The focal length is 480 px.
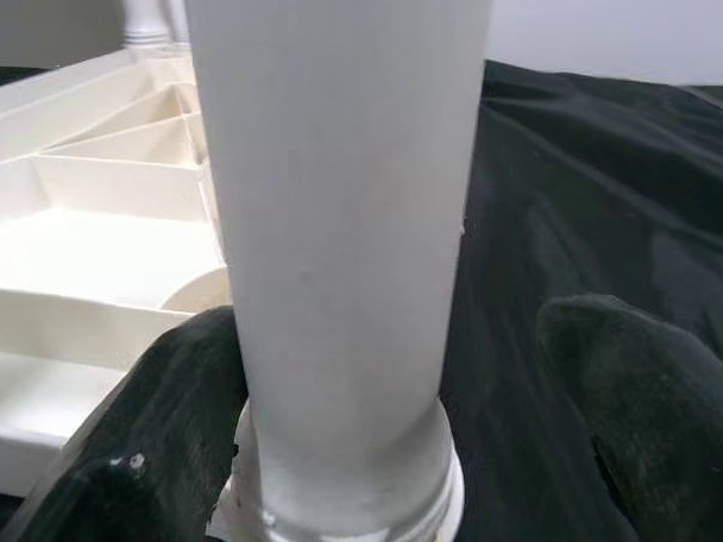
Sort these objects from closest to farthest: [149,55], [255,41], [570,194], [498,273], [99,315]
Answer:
[255,41] < [99,315] < [498,273] < [570,194] < [149,55]

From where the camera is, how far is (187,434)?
0.065 m

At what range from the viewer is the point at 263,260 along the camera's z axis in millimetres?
68

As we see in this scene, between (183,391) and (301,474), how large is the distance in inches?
1.22

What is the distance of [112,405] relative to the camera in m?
0.064

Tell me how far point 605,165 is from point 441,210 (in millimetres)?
321

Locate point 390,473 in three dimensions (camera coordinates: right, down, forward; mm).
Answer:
(5, 37, 88)

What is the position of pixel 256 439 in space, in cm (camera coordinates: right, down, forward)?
(-1.9, 3.1, 8.8)

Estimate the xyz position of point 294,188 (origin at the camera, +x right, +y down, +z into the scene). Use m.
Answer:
(-0.009, -0.011, 0.062)

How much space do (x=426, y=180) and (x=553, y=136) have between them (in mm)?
369

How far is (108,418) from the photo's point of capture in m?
0.062

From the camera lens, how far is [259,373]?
0.261 feet

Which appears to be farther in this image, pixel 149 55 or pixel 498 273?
pixel 149 55

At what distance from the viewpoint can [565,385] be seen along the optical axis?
90 millimetres

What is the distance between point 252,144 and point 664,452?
6.8cm

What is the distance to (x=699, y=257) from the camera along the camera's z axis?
242mm

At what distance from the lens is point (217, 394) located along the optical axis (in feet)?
0.243

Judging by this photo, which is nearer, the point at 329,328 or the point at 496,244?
the point at 329,328

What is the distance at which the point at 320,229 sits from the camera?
6.4 cm

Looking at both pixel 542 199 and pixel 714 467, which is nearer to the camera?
pixel 714 467

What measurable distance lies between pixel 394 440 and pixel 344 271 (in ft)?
0.120

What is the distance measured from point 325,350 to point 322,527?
0.132 feet

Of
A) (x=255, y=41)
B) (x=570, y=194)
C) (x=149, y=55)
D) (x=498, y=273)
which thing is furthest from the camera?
(x=149, y=55)
